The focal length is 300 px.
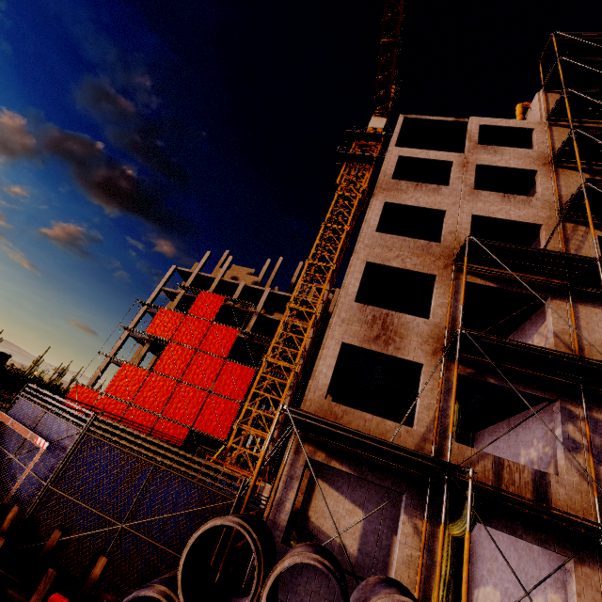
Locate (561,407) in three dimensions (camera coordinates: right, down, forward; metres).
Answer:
(7.99, 3.28, 9.24)

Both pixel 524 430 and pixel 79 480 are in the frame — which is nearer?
pixel 79 480

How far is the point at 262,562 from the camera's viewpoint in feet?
14.1

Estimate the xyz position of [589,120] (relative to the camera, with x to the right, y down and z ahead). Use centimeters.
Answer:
(1631, -1019, 1703)

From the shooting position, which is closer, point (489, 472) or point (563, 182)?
point (489, 472)

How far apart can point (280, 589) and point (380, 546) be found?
8.73 m

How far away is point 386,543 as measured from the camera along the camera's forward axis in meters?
14.1

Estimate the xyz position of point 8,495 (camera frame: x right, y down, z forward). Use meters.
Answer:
(-6.06, 4.03, 6.25)

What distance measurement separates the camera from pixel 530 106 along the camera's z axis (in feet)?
65.6

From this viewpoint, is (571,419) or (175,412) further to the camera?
(175,412)

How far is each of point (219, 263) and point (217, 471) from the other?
38.2 meters

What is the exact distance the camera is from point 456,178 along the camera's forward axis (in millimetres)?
15445

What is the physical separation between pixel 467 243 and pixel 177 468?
812 inches

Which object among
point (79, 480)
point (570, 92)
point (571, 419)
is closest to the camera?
point (79, 480)

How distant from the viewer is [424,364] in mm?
10367

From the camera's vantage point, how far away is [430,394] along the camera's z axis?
9.81m

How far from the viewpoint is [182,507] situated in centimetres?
596

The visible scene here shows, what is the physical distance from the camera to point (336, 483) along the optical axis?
15.5 meters

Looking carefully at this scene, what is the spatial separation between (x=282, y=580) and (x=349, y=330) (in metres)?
7.41

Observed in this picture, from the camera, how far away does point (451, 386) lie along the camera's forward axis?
9.90 m

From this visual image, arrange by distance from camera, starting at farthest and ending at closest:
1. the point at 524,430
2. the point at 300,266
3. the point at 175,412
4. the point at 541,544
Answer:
the point at 300,266
the point at 175,412
the point at 524,430
the point at 541,544

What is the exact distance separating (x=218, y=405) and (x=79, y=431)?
87.8 ft

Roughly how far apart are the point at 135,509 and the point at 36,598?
78.7 inches
